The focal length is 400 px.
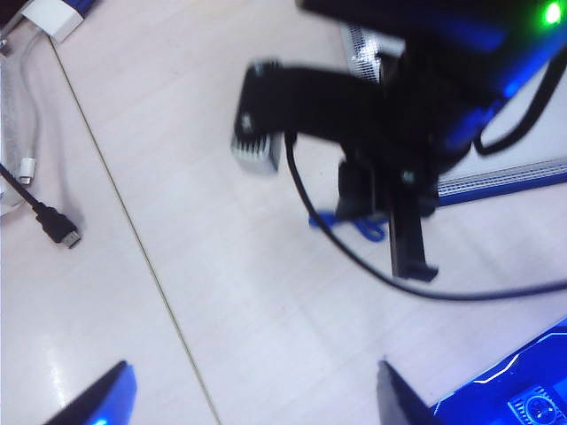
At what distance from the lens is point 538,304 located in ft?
0.886

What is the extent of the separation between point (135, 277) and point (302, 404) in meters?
0.163

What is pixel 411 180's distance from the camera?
204 mm

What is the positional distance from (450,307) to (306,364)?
0.352 feet

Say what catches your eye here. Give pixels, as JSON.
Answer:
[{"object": "blue pull cord", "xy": [376, 234]}]

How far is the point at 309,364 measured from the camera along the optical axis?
0.281 metres

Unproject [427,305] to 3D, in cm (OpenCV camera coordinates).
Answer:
(9.5, 6.4, 28.1)

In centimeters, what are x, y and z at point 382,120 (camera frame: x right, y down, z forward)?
(4.4, -4.5, 19.3)

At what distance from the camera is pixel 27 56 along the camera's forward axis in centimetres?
43.2

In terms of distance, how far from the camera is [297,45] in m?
0.379

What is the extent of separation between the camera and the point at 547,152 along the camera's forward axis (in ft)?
0.995

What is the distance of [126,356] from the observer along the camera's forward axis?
305mm

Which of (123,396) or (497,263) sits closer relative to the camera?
(123,396)

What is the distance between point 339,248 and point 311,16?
23.2 centimetres

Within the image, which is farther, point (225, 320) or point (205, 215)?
point (205, 215)

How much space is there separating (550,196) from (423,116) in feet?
0.580

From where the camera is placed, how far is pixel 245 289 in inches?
12.09

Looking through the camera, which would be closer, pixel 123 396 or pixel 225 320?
pixel 123 396
